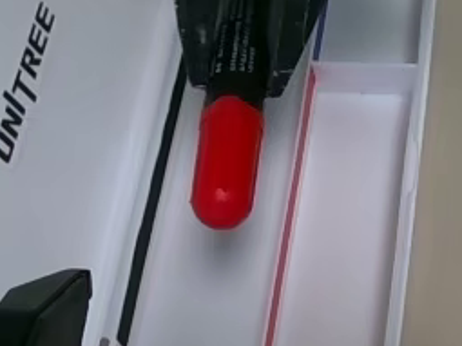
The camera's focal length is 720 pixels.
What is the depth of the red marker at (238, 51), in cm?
20.0
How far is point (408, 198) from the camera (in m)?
0.230
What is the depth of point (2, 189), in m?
0.208
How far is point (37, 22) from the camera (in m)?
0.220
